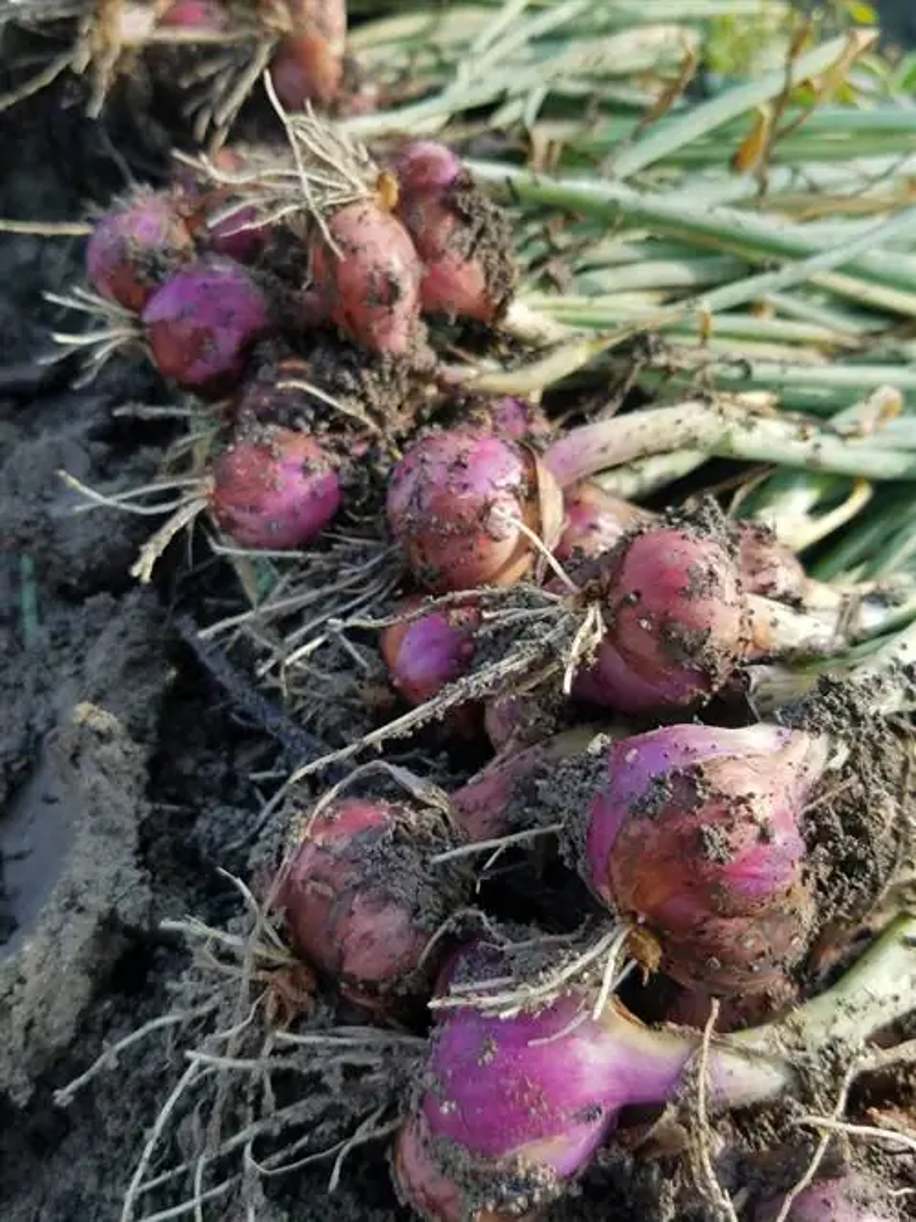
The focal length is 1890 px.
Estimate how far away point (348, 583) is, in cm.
35.0
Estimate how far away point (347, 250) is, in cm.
35.7
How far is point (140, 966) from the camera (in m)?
0.34
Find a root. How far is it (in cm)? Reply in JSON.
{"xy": [493, 671], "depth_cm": 30.2}
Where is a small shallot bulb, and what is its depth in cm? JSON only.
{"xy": [709, 849], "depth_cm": 27.6}
